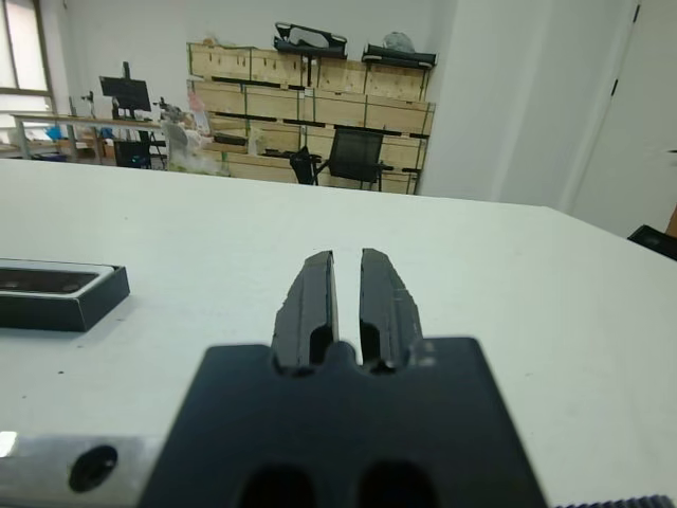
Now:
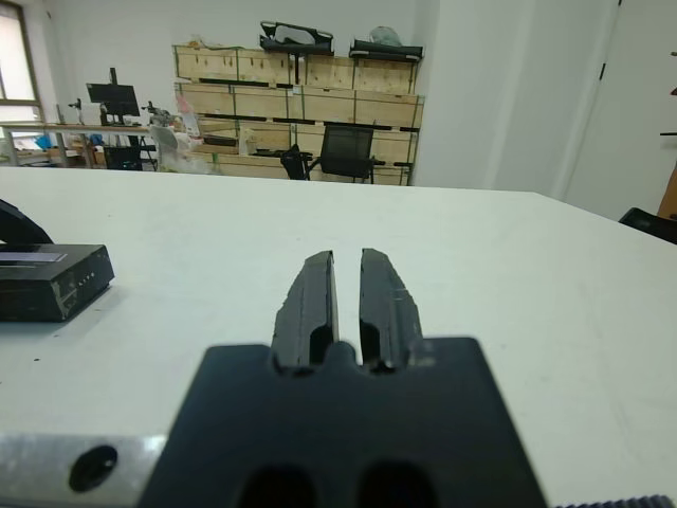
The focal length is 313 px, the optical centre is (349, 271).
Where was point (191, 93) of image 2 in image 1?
[204, 91]
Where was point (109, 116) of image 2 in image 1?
[120, 110]
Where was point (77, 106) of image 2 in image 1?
[89, 99]
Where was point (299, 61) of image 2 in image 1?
[312, 64]
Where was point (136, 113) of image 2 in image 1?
[148, 108]
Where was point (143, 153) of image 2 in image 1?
[152, 149]
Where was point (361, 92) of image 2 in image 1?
[372, 97]
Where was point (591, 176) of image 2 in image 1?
[599, 190]
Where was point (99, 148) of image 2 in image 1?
[109, 141]
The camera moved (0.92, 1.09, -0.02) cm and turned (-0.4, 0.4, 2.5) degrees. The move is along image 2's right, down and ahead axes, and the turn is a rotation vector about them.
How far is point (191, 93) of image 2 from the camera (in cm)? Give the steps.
Match in image 1: (204, 91)
Lens distortion: small
Corrected for the turn = (204, 91) rotated by (0.4, -0.4, -2.5) degrees = (193, 94)
Disparity in x = 193 - 191 = 2 px, too small to triangulate
Estimated depth: about 278.9 cm
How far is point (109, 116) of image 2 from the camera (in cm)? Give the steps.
Match in image 1: (120, 110)
Lens distortion: small
Corrected for the turn = (120, 110) rotated by (0.4, -0.4, -2.5) degrees = (109, 117)
Disparity in y = 117 - 116 = 1 px, too small to triangulate
Estimated depth: about 325.3 cm
